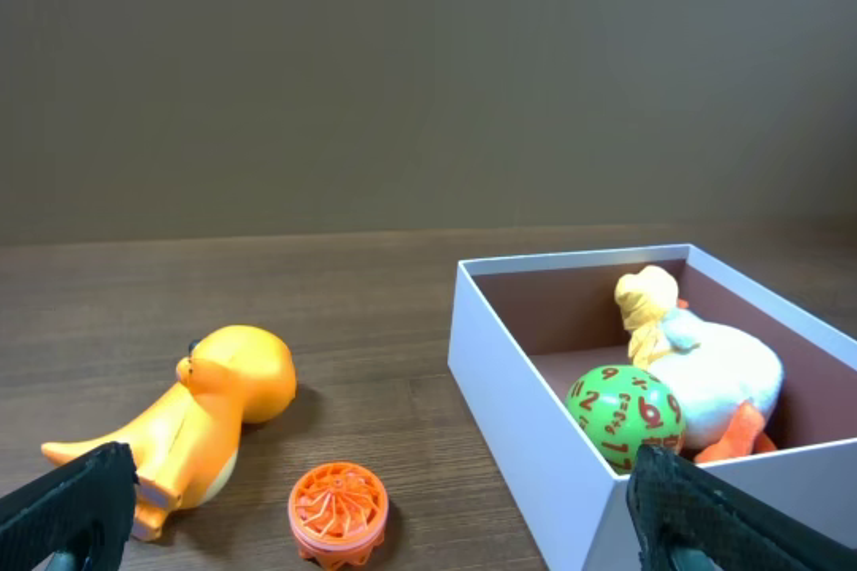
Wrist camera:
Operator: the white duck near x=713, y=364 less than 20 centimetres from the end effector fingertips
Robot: No
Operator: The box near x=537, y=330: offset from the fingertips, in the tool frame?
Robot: Right by 11.9 centimetres, down by 13.7 centimetres, forward by 27.8 centimetres
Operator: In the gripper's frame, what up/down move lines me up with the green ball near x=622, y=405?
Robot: Down by 10.9 centimetres
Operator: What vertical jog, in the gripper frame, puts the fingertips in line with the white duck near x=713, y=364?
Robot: Down by 10.4 centimetres
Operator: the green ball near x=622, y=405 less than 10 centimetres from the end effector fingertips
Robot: No
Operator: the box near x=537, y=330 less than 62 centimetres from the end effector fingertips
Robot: Yes
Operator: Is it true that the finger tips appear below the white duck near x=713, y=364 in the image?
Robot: Yes
